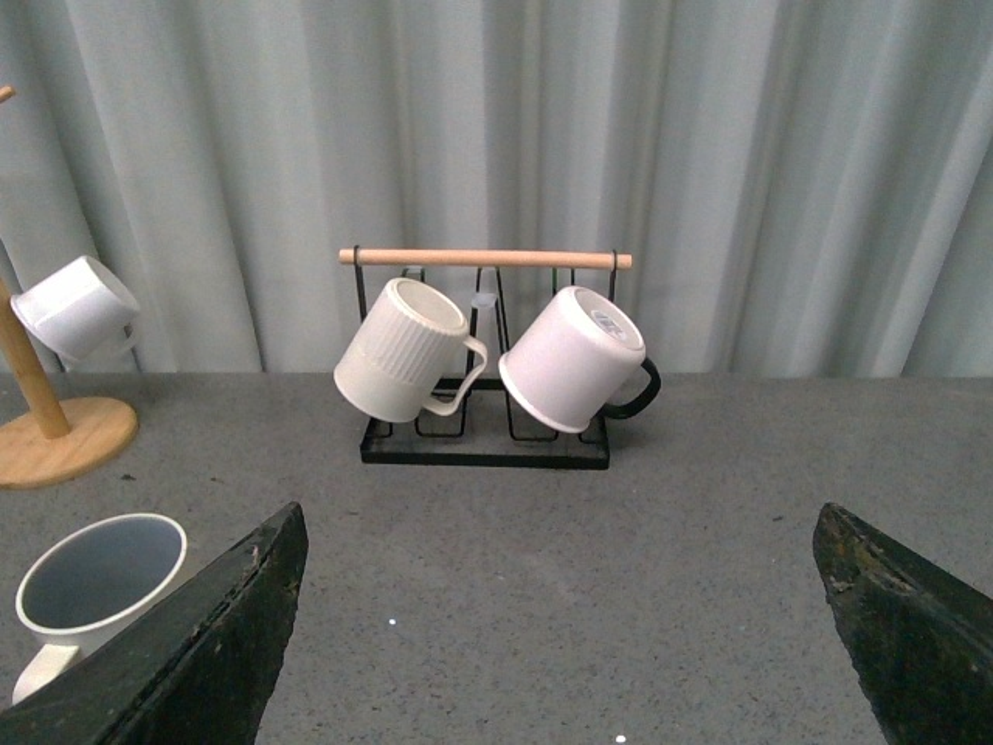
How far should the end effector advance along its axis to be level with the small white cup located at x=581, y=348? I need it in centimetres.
33.9 centimetres

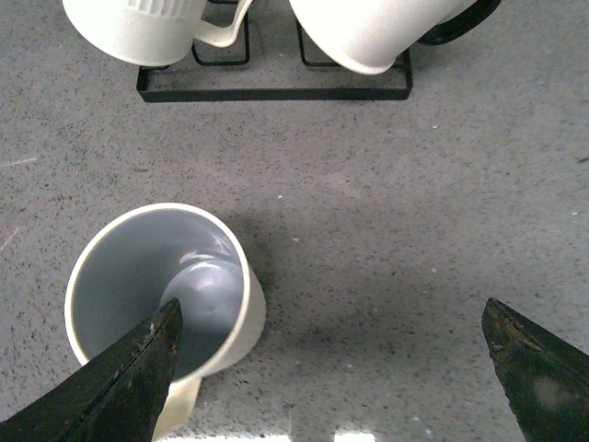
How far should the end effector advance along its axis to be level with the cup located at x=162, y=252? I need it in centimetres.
10.3 centimetres

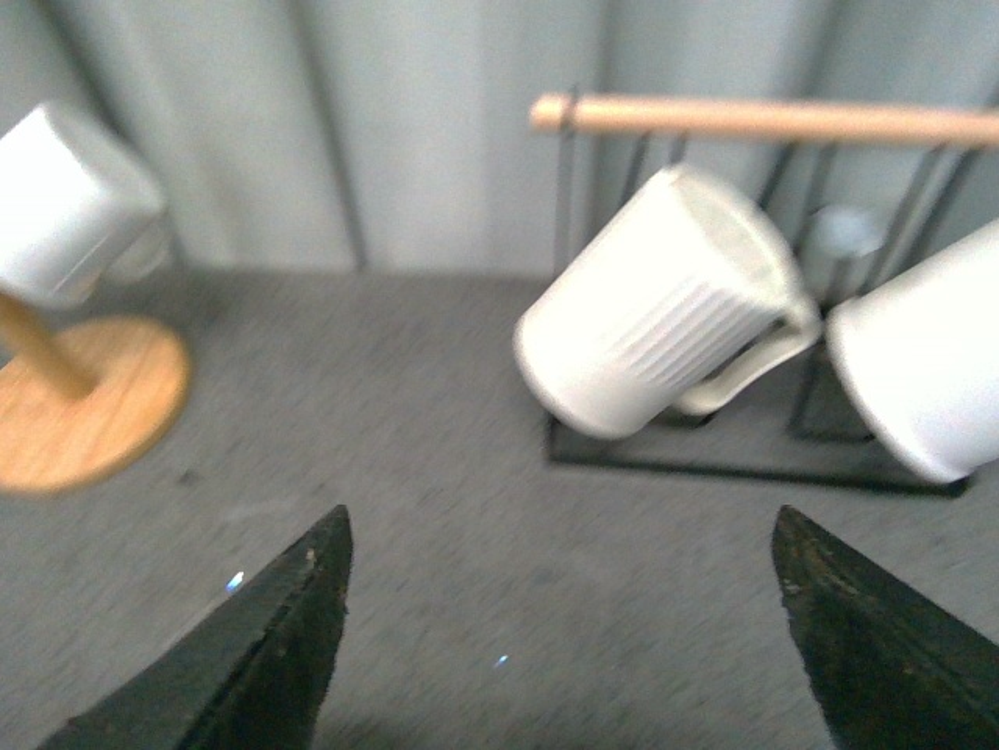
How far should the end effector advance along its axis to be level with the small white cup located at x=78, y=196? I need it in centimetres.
20.5 centimetres

